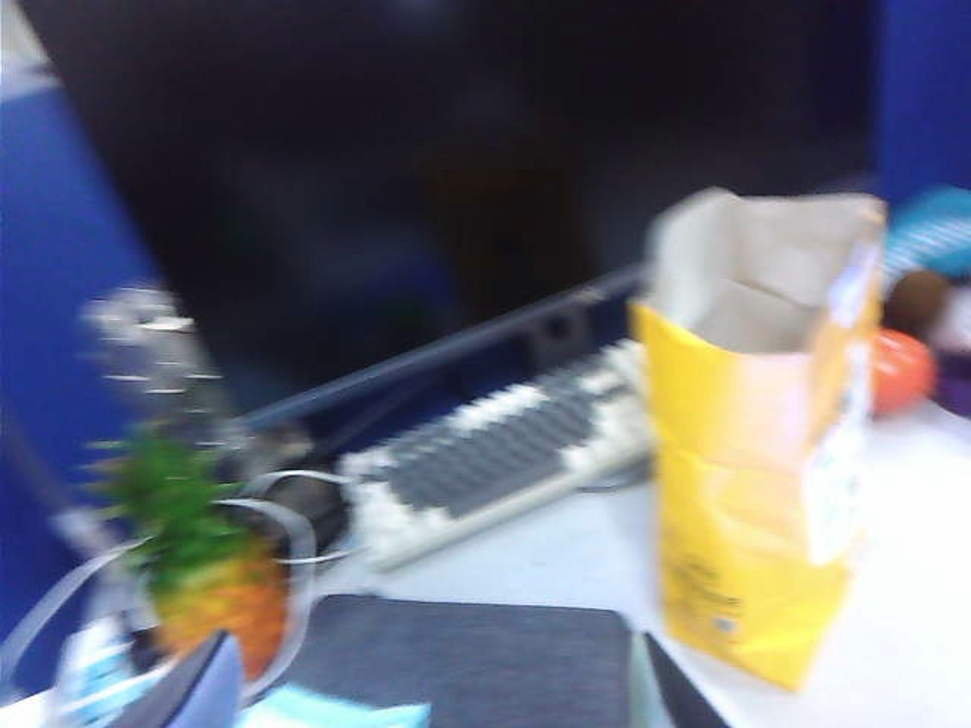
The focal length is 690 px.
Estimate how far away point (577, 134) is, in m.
0.530
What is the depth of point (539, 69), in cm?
49.8
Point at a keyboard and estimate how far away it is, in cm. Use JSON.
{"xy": [551, 436], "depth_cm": 66.0}
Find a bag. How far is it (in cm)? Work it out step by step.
Pixel: (756, 319)
Opposite edges: (742, 666), (759, 199)
Size in the image = sqrt((759 - 742)^2 + (666 - 199)^2) = 467 px
Physical size ≈ 29.4 cm
Distance = focal length * physical size / size in the image = 690 * 29.4 / 467 = 43.4 cm
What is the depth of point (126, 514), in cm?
48.4
